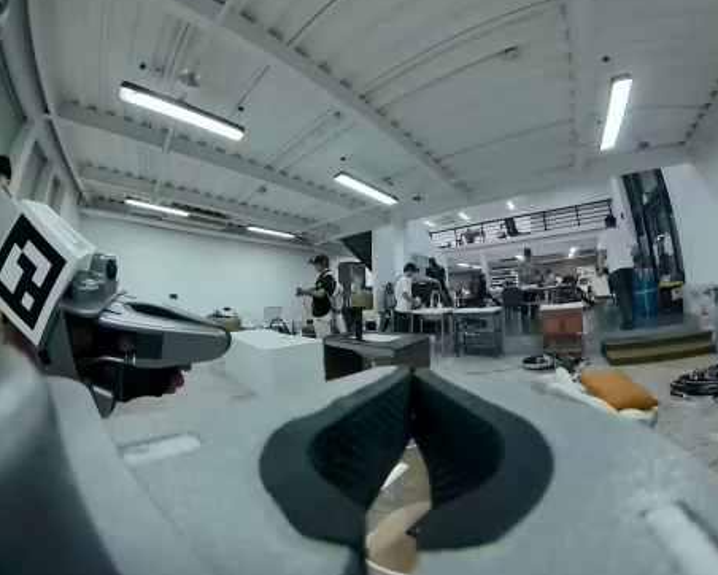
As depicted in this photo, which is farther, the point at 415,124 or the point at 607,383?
the point at 415,124

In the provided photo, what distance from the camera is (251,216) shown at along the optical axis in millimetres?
4834

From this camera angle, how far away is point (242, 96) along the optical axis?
1.831 meters

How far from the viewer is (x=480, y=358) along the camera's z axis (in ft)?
11.452

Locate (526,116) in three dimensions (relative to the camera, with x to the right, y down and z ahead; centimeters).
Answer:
(172.1, -179.1, 174.1)

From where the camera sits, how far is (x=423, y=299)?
14.793 feet

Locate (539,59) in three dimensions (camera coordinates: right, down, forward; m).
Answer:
(1.375, -1.817, 1.046)

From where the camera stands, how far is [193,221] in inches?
191.79

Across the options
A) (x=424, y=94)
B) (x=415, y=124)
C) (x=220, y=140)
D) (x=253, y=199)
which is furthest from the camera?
(x=253, y=199)

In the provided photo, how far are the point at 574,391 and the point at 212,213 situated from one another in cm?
641.6

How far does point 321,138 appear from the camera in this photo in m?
2.539

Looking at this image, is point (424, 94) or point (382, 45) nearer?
point (382, 45)

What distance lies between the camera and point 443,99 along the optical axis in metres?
1.746

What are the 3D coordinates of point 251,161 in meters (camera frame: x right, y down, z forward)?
(-1.562, -1.692, 3.036)

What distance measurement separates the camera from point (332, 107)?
6.566ft

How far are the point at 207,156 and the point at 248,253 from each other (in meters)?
3.352

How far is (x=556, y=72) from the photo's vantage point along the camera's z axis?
1.100 metres

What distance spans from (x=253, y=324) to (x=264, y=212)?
2512 millimetres

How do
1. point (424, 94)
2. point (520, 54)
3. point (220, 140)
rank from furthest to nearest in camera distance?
point (220, 140) > point (424, 94) > point (520, 54)

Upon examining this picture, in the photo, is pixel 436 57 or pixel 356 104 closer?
pixel 436 57

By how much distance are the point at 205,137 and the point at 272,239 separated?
355.0cm

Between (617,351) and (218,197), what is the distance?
6.895 m

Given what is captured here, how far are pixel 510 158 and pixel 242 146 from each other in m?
3.611
